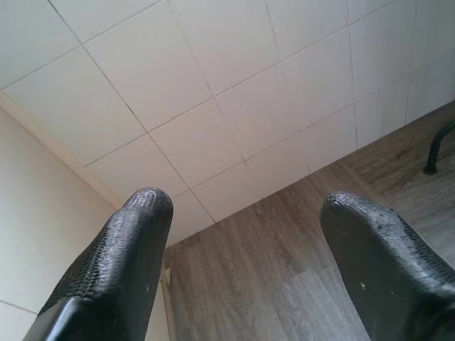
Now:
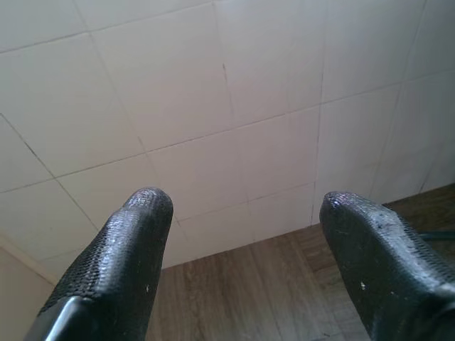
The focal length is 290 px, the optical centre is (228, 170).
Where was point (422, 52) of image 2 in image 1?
out of view
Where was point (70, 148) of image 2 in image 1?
[157, 102]
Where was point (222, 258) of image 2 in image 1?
[285, 192]
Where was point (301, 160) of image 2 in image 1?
[340, 82]
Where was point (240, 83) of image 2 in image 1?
[281, 17]
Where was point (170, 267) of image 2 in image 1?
[241, 210]
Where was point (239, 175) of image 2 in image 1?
[289, 106]
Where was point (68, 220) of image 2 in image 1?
[158, 172]
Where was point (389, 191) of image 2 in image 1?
[423, 102]
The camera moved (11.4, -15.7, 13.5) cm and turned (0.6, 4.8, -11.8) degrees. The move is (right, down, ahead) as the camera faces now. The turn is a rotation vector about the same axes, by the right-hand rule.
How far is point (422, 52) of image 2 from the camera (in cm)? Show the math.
In image 1: out of view, so can't triangulate
Estimated depth ≈ 59.3 cm
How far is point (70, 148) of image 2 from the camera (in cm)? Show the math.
In image 1: (157, 102)
Lens distortion: small
Without the rotation = (157, 102) rotated by (-0.6, -4.8, 11.8) degrees = (147, 88)
Parallax in x = 147 − 70 = 77 px
Pixels from centre = 147 − 228 = -81 px
Depth = (focal length × move right − pixels from centre × move ahead) / parallax = (290 × 11.4 − (-81) × 13.5) / 77 = (3306 − (-1093.5)) / 77 = 4399.5 / 77 = 57.1 cm
